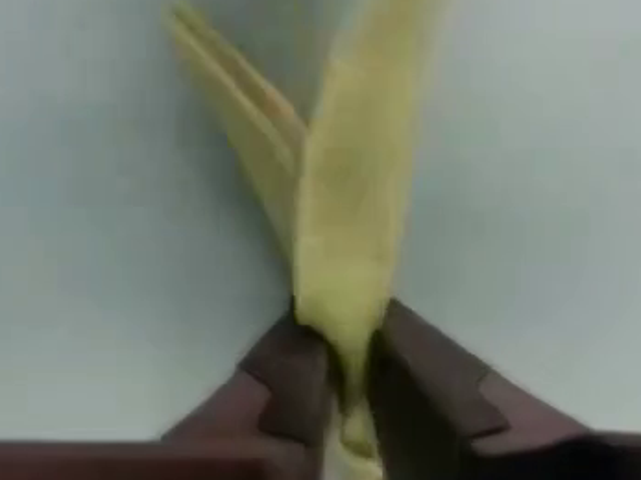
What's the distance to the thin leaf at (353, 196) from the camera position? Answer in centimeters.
Estimated at 9.3 centimeters.
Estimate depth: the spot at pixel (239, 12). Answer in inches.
Looks like 3.4 inches.
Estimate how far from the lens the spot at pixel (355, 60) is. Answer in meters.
Approximately 0.090 meters.
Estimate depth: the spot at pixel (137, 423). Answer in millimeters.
About 110 millimeters.
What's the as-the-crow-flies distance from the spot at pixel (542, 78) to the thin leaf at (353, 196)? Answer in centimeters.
I'd say 3.7 centimeters.
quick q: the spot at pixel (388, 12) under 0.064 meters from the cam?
no
